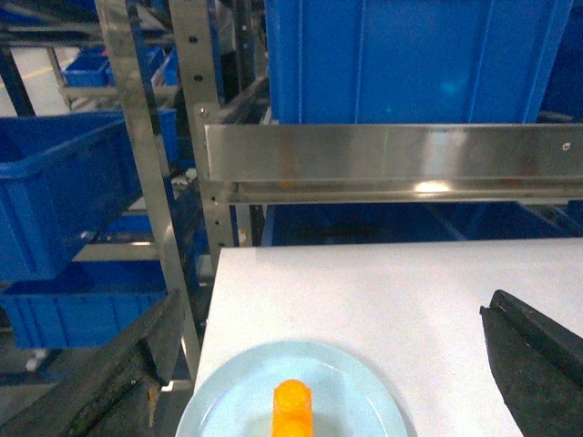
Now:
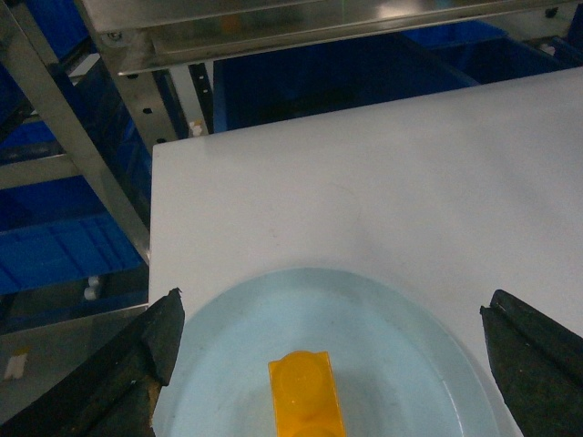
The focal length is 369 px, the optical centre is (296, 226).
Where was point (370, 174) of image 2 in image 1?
[365, 291]
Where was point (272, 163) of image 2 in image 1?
[299, 273]
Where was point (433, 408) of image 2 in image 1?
out of view
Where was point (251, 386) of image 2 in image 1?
[259, 413]
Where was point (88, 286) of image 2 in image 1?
hidden
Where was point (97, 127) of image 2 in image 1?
[180, 228]
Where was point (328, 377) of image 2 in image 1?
[307, 396]
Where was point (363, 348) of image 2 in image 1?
[337, 402]
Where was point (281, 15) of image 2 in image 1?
[320, 184]
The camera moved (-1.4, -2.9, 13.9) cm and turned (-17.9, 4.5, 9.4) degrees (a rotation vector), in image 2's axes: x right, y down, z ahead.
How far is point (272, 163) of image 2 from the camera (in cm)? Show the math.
Same point in image 1: (299, 273)
Lens distortion: small
With the camera's turn undone = (299, 273) rotated by (17.9, -4.5, -9.4) degrees = (268, 158)
Disparity in y = 158 − 163 = -5 px, too small to triangulate
Estimated depth ≈ 33.0 cm
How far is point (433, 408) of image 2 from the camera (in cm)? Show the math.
Same point in image 1: out of view, so can't triangulate
Estimated depth ≈ 19.4 cm
